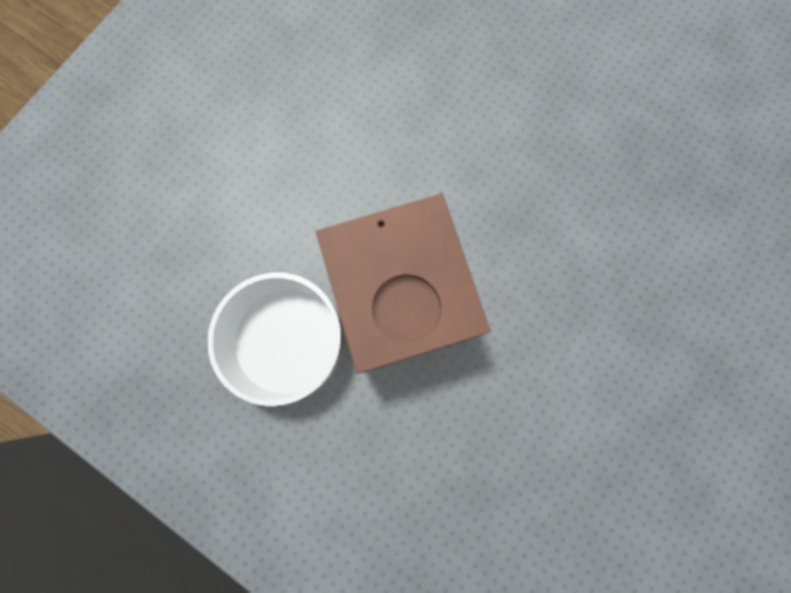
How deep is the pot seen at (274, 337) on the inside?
About 0.039 metres
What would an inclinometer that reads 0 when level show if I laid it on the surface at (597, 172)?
About 0°
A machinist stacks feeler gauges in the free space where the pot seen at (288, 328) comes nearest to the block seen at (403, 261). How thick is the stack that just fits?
About 0.005 metres
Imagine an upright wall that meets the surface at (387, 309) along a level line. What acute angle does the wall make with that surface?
About 90°
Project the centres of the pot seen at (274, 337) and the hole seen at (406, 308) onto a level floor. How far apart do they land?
About 0.103 metres
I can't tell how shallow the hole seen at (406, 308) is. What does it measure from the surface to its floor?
About 0.009 metres
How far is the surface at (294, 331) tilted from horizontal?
About 0°
